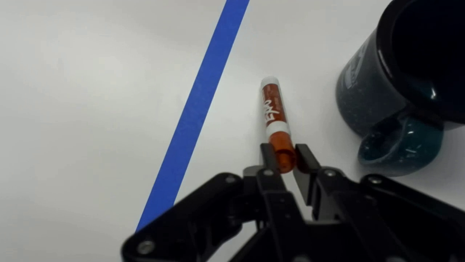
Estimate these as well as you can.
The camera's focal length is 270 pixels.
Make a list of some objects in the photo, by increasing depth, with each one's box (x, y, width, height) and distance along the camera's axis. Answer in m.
1. dark teal mug: [336, 0, 129, 175]; 0.168 m
2. blue tape strip: [136, 0, 113, 231]; 0.243 m

